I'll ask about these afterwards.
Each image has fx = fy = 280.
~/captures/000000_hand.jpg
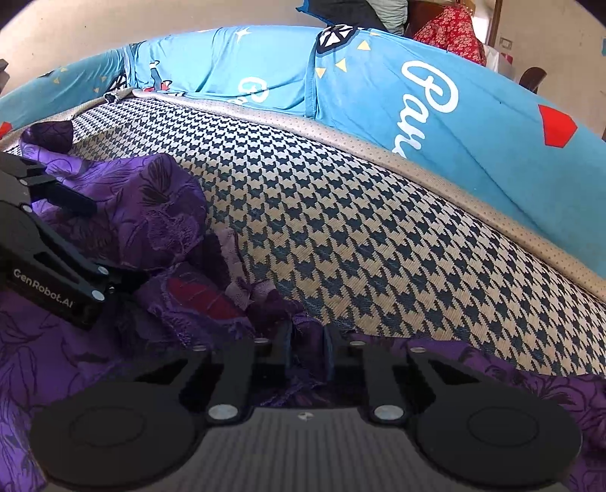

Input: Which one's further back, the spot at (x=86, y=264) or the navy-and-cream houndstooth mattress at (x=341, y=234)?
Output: the navy-and-cream houndstooth mattress at (x=341, y=234)
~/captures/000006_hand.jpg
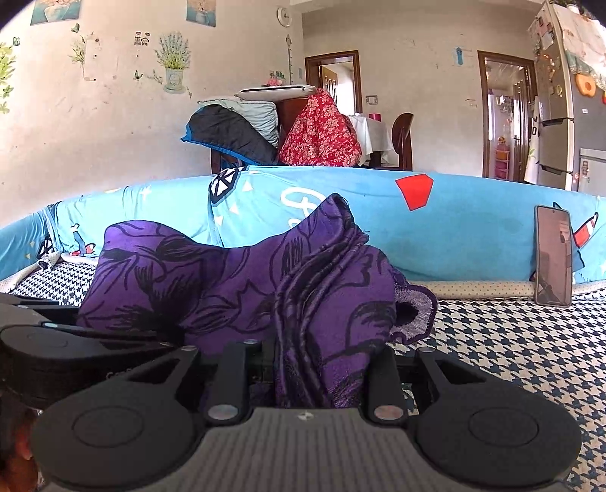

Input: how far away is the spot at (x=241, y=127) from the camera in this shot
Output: roughly 1387 mm
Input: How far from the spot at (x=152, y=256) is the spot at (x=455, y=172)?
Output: roughly 3984 mm
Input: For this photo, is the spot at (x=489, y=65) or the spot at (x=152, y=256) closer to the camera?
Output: the spot at (x=152, y=256)
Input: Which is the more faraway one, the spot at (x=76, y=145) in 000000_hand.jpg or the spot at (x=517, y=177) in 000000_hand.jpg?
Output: the spot at (x=76, y=145) in 000000_hand.jpg
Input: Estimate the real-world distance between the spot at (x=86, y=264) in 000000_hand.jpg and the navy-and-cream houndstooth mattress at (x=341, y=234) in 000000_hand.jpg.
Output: roughly 188 mm
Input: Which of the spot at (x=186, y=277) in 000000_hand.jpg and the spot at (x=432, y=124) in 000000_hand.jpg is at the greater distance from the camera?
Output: the spot at (x=432, y=124) in 000000_hand.jpg
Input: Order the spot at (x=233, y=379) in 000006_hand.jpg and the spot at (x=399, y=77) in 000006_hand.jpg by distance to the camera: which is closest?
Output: the spot at (x=233, y=379) in 000006_hand.jpg
